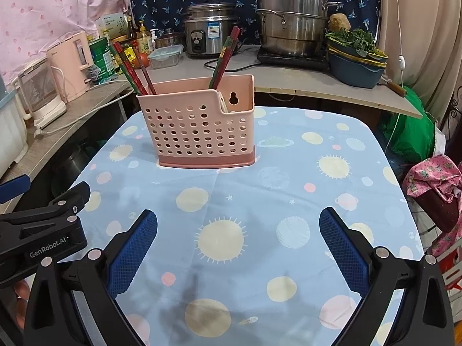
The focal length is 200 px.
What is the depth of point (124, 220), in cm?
27.2
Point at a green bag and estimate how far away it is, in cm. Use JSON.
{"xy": [409, 147], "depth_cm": 61.9}
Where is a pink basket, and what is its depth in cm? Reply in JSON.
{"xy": [192, 133], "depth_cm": 31.4}
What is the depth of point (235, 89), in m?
0.33
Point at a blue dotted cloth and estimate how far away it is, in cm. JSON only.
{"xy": [238, 274], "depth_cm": 21.3}
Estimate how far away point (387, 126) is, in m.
0.68
